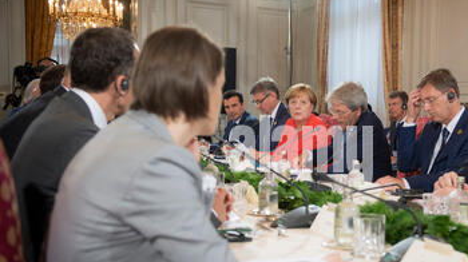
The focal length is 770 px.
Quick question, how long is the water glass on table located at (369, 235)?
A. 0.18 meters B. 0.11 meters
=> B
From this photo, how wide is the water glass on table located at (369, 235)?
A. 0.05 meters B. 0.08 meters
=> B
How far from the camera would you say the microphone located at (403, 243) is?
A. 0.93 meters B. 0.45 meters C. 1.93 meters
=> C
